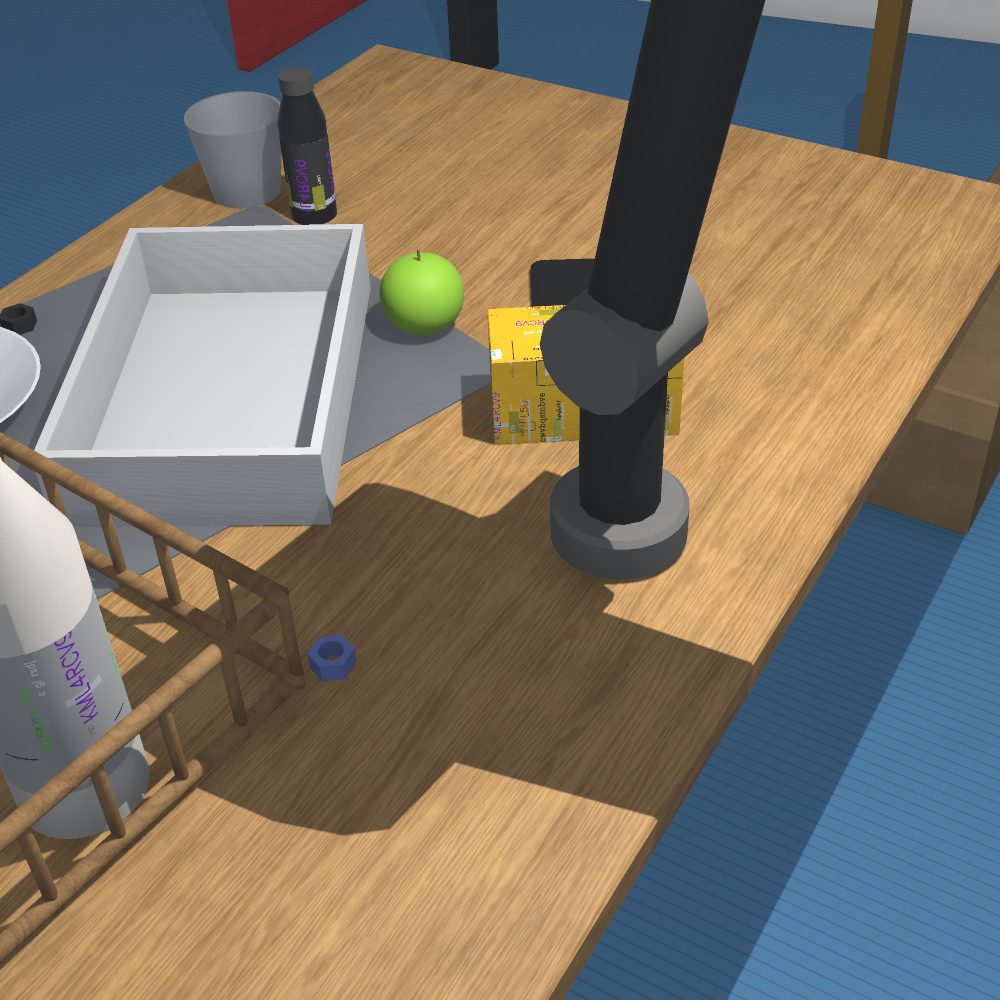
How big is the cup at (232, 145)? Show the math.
Actual size ≈ 11.3 cm
Endpoints: (231, 92), (235, 208)
Size in the image = √((235 - 231)² + (208 - 92)²) = 116 px
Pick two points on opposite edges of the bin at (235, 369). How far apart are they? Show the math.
Actual size ≈ 20.5 cm
Endpoints: (80, 343), (353, 389)
Size in the image = √((353 - 80)² + (389 - 343)²) = 277 px
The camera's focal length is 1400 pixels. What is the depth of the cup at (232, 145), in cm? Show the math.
Depth = focal length × actual size / size in the image = 1400 × 11.3 / 116 = 136.4 cm
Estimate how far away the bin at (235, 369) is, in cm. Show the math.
Depth = focal length × actual size / size in the image = 1400 × 20.5 / 277 = 103.6 cm
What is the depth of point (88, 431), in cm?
104.1
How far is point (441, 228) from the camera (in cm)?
128.3
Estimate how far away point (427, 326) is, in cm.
112.3
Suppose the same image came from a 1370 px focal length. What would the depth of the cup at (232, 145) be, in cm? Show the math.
Depth = focal length × actual size / size in the image = 1370 × 11.3 / 116 = 133.5 cm
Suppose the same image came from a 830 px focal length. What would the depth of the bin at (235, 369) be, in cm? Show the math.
Depth = focal length × actual size / size in the image = 830 × 20.5 / 277 = 61.4 cm
